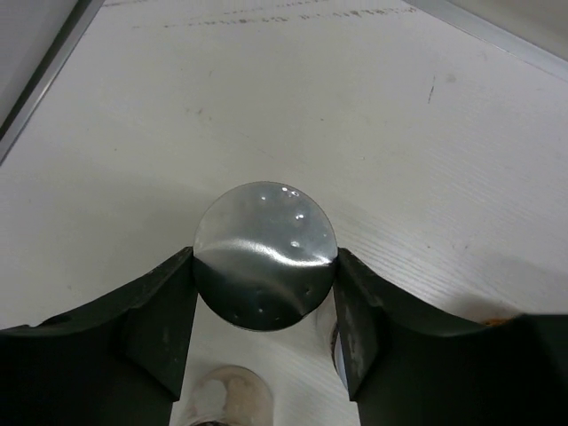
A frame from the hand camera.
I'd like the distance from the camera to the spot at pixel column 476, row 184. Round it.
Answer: 29 centimeters or so.
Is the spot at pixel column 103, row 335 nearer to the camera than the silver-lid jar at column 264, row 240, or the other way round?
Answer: The spot at pixel column 103, row 335 is the nearer one.
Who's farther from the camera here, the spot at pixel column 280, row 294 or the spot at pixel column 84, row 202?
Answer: the spot at pixel column 84, row 202
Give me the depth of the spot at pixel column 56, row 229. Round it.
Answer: 28 centimeters from the camera.
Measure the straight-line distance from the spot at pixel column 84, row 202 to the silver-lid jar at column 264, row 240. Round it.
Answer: Looks like 22 centimeters.
